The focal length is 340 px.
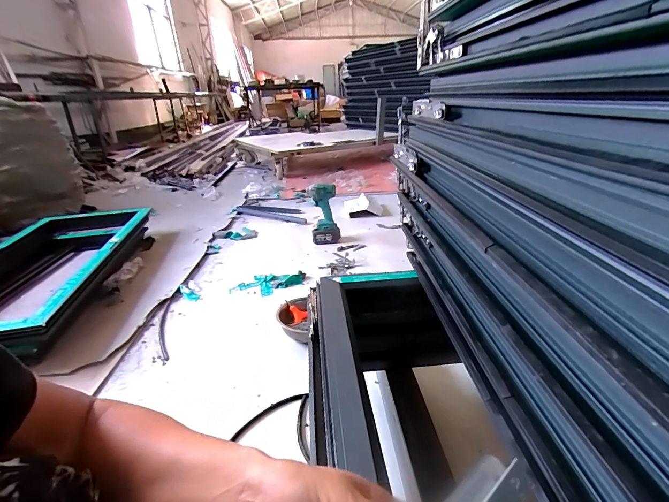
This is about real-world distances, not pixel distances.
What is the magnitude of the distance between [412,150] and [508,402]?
0.350 metres

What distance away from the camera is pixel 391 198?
204.2 cm

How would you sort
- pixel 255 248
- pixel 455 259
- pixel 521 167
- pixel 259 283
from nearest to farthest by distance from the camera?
pixel 521 167, pixel 455 259, pixel 259 283, pixel 255 248

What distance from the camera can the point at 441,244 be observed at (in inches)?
15.34

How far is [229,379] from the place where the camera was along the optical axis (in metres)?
0.864

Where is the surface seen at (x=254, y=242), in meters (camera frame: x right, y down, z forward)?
(-0.374, -0.039, 1.585)

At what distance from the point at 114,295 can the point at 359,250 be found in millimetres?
914

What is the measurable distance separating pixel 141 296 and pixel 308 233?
0.745 meters

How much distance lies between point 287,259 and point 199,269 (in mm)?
347

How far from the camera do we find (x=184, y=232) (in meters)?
1.813

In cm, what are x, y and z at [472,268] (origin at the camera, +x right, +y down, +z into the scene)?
(13.2, 1.7, 32.4)

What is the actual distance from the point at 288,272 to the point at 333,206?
2.738 ft

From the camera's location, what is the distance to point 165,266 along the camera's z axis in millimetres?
1350

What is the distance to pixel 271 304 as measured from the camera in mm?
1083

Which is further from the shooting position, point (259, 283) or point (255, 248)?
point (255, 248)

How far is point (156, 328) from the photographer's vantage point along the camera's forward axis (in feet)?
3.340

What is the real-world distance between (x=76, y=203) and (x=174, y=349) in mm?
1472

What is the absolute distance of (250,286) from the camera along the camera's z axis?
3.916ft

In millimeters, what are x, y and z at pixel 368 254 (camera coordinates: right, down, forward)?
(144, 15, 1433)

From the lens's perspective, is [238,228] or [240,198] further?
[240,198]

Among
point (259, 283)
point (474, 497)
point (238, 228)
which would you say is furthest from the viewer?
point (238, 228)

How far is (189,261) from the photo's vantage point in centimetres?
137.9

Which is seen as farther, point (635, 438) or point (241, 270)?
point (241, 270)
